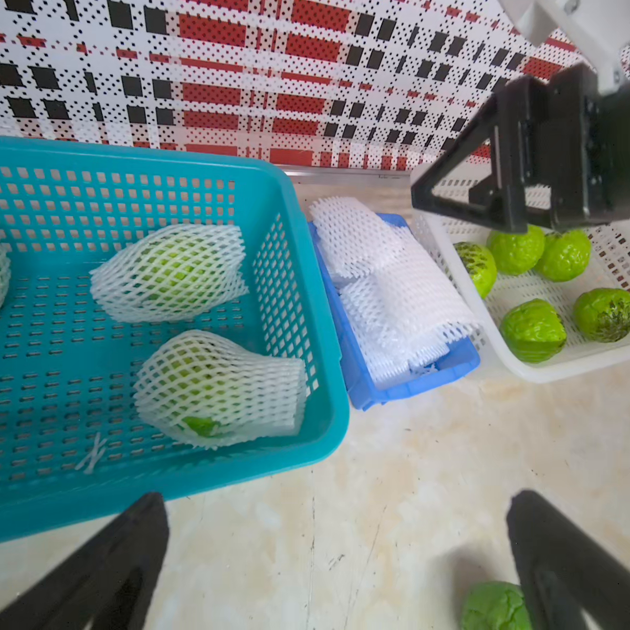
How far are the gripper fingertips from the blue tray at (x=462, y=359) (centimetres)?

30.5

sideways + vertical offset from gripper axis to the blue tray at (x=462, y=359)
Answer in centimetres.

right by 13.2; down by 12.2

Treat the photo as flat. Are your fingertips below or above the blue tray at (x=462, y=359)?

below

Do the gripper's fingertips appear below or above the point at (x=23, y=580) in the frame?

above

